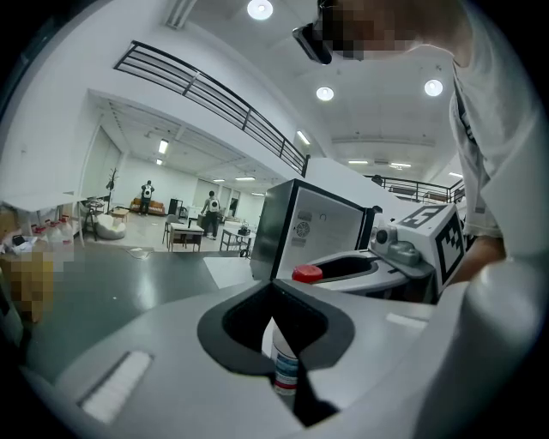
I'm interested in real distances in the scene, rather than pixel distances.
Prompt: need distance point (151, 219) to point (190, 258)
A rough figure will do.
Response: About 4.6 meters apart.

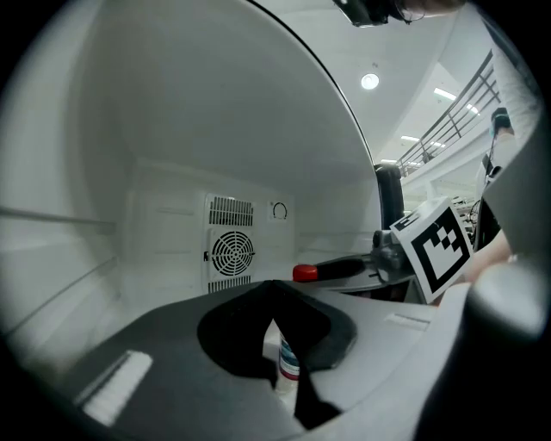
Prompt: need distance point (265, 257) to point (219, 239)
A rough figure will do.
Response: About 0.1 meters apart.

